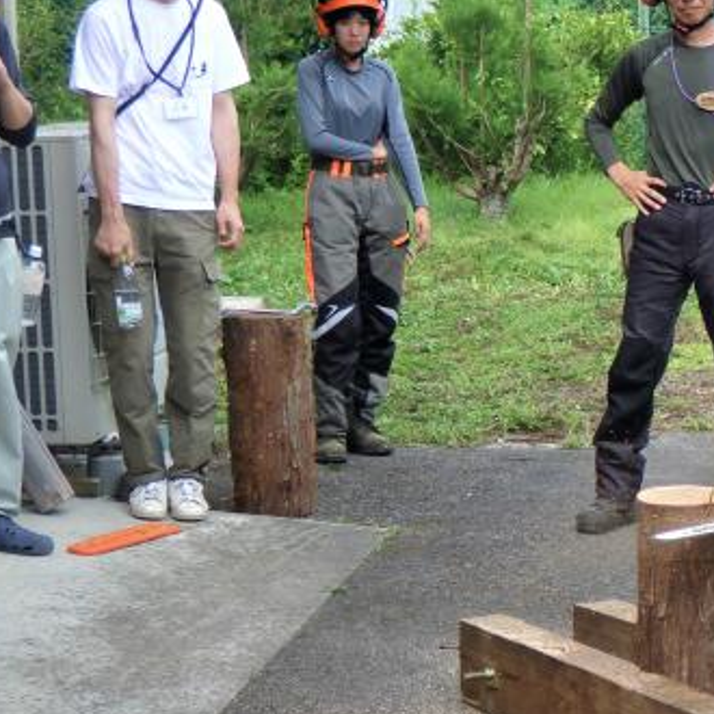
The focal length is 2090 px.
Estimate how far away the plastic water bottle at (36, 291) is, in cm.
757.2
